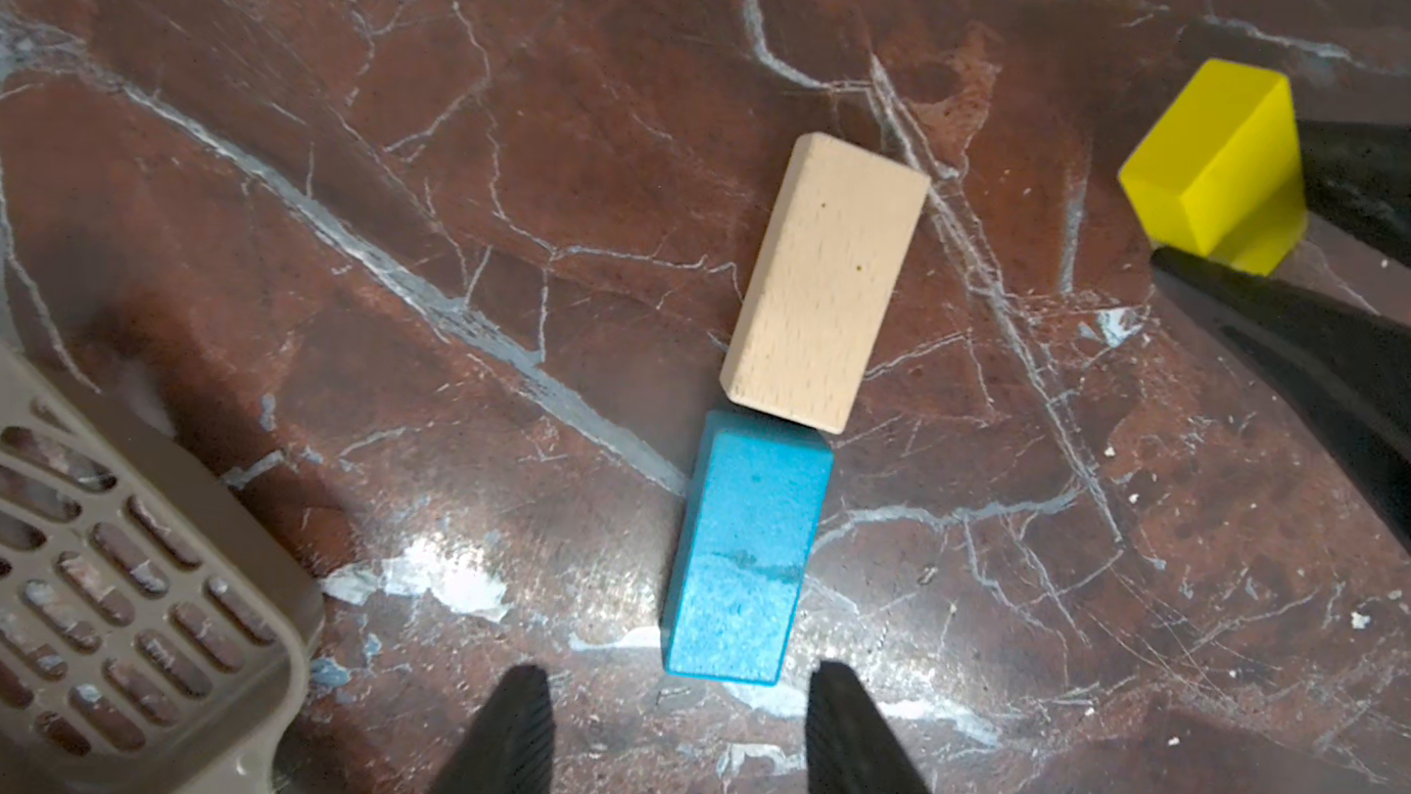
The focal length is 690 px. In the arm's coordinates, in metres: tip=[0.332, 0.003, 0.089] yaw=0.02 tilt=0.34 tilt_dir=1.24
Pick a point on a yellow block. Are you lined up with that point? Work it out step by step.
Yellow block: pixel (1211, 179)
Spot straight below the gripper: (642, 475)
Offset right in the picture ~ 0.095 m
Offset up in the picture ~ 0.067 m
Picture right, in the arm's axes = (cos(yaw), sin(yaw)) = (cos(0.02), sin(0.02)) = (1.000, 0.020)
Picture up, in the arm's axes = (-sin(yaw), cos(yaw)) = (-0.020, 1.000)
Move = offset right * picture right + offset up * picture up = 0.095 * (1.000, 0.020) + 0.067 * (-0.020, 1.000) = (0.094, 0.069) m
New position = tip + move = (0.332, 0.003) + (0.094, 0.069) = (0.426, 0.072) m
Distance to move = sqrt(0.094**2 + 0.069**2) = 0.117 m
Lined up (within 0.02 m)? 0.117 >= 0.02, so no
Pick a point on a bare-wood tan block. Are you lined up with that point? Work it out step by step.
Bare-wood tan block: pixel (850, 196)
Spot straight below the gripper: (642, 475)
Offset right in the picture ~ 0.046 m
Offset up in the picture ~ 0.064 m
Picture right, in the arm's axes = (cos(yaw), sin(yaw)) = (cos(0.02), sin(0.02)) = (1.000, 0.020)
Picture up, in the arm's axes = (-sin(yaw), cos(yaw)) = (-0.020, 1.000)
Move = offset right * picture right + offset up * picture up = 0.046 * (1.000, 0.020) + 0.064 * (-0.020, 1.000) = (0.045, 0.065) m
New position = tip + move = (0.332, 0.003) + (0.045, 0.065) = (0.377, 0.068) m
Distance to move = sqrt(0.045**2 + 0.065**2) = 0.079 m
Lined up (within 0.02 m)? 0.079 >= 0.02, so no
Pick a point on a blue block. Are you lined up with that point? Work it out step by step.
Blue block: pixel (761, 460)
Spot straight below the gripper: (642, 475)
Offset right in the picture ~ 0.027 m
Offset up in the picture ~ 0.008 m
Picture right, in the arm's axes = (cos(yaw), sin(yaw)) = (cos(0.02), sin(0.02)) = (1.000, 0.020)
Picture up, in the arm's axes = (-sin(yaw), cos(yaw)) = (-0.020, 1.000)
Move = offset right * picture right + offset up * picture up = 0.027 * (1.000, 0.020) + 0.008 * (-0.020, 1.000) = (0.027, 0.009) m
New position = tip + move = (0.332, 0.003) + (0.027, 0.009) = (0.359, 0.012) m
Distance to move = sqrt(0.027**2 + 0.009**2) = 0.028 m
Lined up (within 0.02 m)? 0.028 >= 0.02, so no
